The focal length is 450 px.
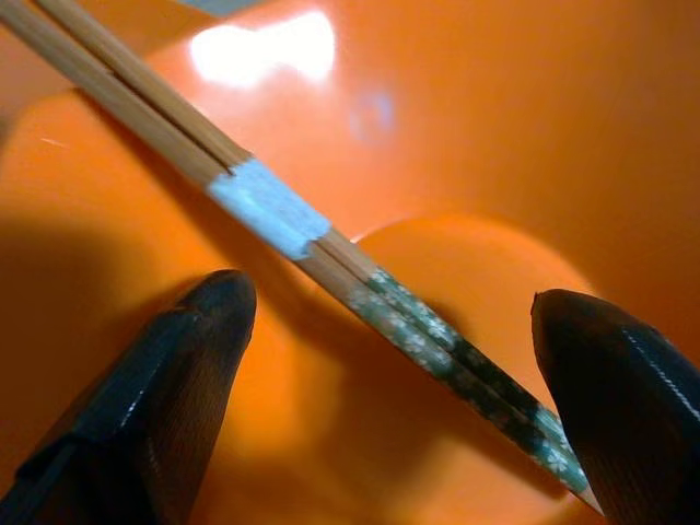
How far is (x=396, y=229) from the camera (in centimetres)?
15.3

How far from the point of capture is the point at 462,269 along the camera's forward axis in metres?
0.145

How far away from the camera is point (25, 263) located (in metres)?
0.093

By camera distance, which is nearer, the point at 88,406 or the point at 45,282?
the point at 88,406

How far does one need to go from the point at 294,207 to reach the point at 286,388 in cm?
5.5

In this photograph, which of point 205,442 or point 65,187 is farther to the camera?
point 65,187

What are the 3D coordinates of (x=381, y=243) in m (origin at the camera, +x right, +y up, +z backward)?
(0.009, 0.007, -0.150)

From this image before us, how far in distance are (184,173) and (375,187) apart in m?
0.065

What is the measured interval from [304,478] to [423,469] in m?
0.032

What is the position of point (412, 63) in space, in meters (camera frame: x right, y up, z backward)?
(0.019, 0.066, -0.145)

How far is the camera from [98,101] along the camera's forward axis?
0.354ft

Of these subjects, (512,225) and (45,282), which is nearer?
(45,282)

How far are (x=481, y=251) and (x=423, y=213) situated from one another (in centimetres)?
2.3

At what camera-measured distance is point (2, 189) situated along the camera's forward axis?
0.092 metres

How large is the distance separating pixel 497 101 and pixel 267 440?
0.126 meters

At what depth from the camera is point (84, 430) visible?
2.25 inches

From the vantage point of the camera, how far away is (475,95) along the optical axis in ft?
0.484

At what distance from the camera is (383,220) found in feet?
0.504

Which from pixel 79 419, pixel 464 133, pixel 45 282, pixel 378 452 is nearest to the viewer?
pixel 79 419

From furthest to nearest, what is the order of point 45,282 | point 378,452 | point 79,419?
point 378,452 > point 45,282 > point 79,419

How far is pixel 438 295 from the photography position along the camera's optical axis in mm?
140

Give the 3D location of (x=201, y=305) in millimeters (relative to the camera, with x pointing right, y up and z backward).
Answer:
(-28, -7, -81)
